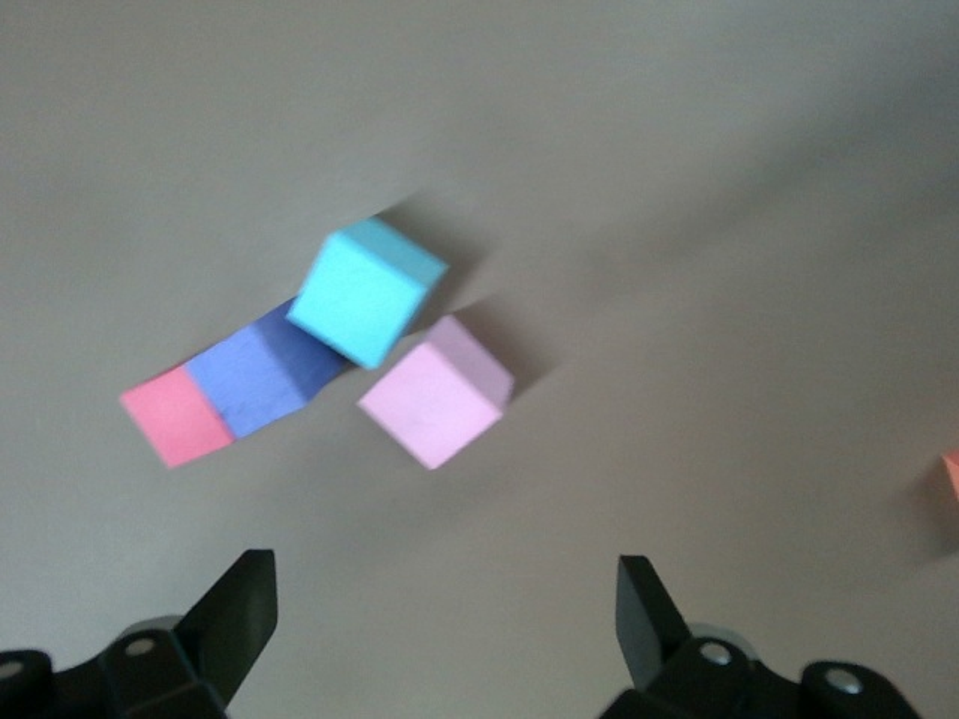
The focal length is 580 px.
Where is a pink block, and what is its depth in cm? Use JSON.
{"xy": [436, 394], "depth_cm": 34.2}
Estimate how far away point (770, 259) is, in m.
0.341
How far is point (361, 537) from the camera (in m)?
0.465
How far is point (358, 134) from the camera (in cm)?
35.2
